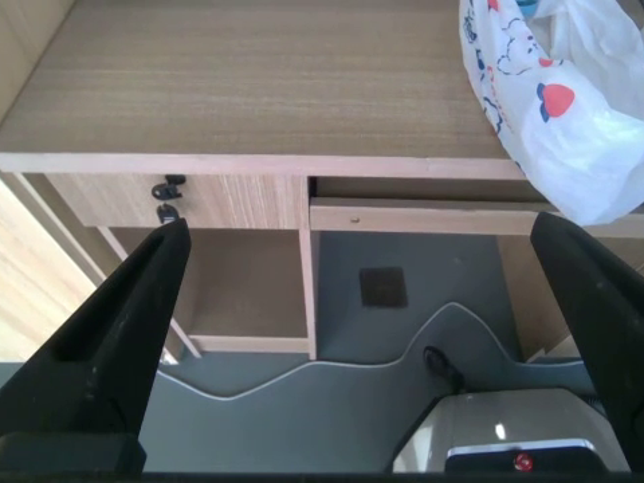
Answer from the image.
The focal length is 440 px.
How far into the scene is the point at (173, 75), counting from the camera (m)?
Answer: 0.506 m.
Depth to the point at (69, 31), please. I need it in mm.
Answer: 550 mm.
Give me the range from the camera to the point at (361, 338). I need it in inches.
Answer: It's 42.1 in away.
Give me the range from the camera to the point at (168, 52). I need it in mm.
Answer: Looks like 530 mm.
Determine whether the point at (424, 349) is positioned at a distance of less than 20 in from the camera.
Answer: no
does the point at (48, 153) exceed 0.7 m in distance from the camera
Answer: no
